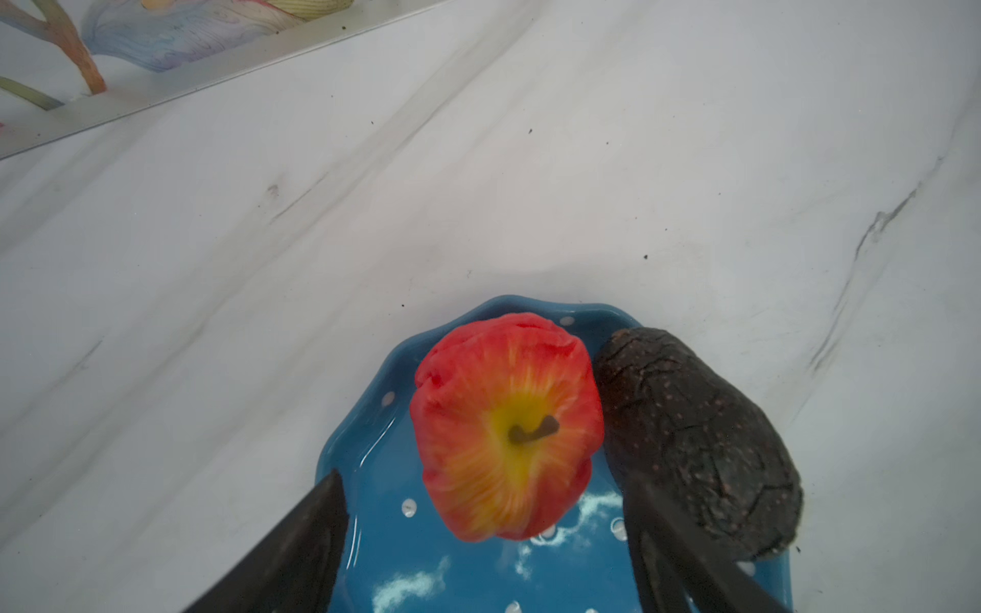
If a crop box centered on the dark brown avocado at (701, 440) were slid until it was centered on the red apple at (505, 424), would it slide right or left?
left
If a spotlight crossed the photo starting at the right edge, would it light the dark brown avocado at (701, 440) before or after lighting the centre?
before
